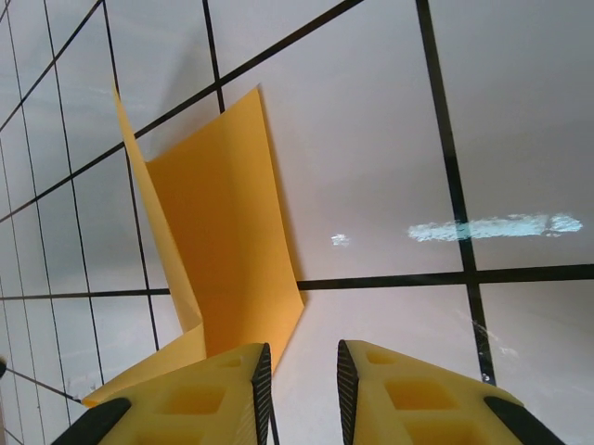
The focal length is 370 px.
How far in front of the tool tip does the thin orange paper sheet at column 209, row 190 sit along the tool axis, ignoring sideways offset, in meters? about 0.109 m
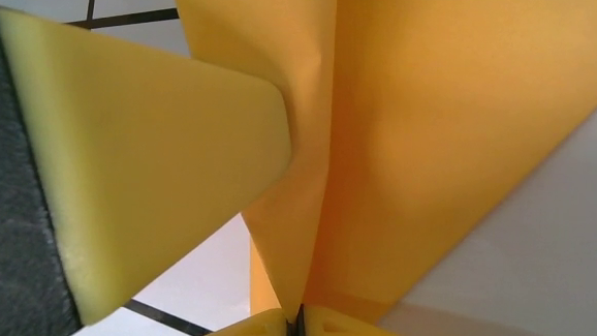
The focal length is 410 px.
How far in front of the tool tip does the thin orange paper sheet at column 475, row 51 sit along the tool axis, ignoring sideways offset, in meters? about 0.022 m
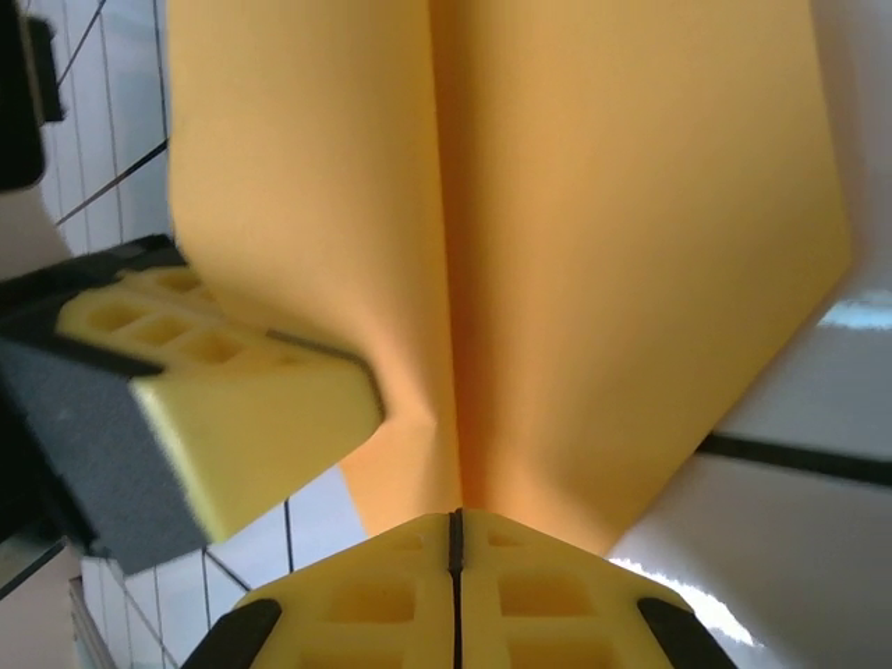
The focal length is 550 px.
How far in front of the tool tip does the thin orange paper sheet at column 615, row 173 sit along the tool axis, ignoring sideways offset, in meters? about 0.027 m
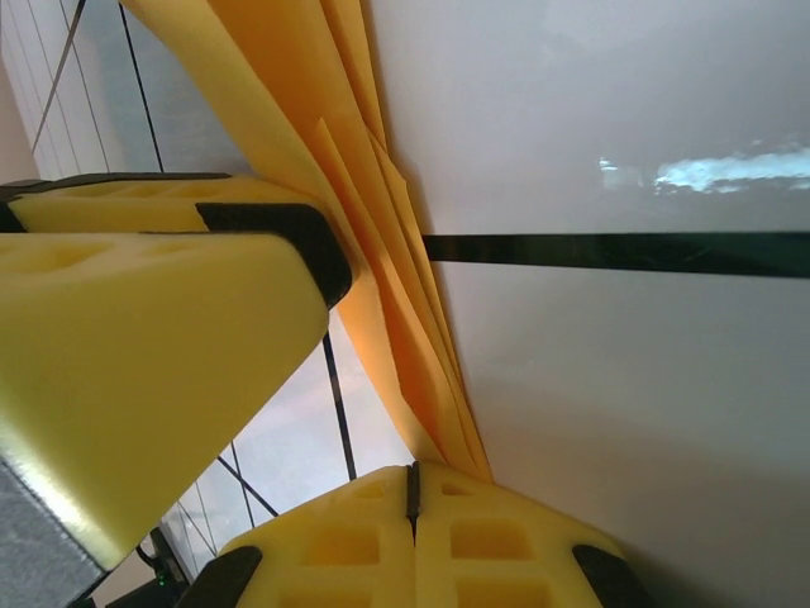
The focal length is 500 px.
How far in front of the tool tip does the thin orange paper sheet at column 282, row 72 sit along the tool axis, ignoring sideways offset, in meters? about 0.020 m
